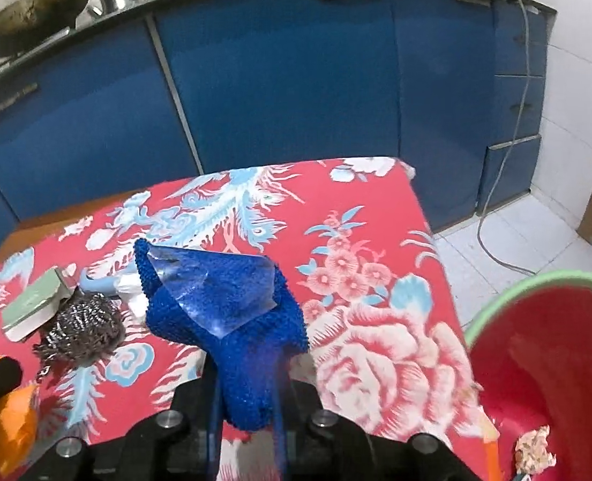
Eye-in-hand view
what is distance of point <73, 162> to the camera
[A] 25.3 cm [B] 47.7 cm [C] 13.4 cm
B
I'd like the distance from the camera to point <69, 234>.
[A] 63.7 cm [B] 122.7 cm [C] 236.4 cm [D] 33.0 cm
D
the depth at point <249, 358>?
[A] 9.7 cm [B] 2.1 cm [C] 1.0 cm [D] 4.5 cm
A
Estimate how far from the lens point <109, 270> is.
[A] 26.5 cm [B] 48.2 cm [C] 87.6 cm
A
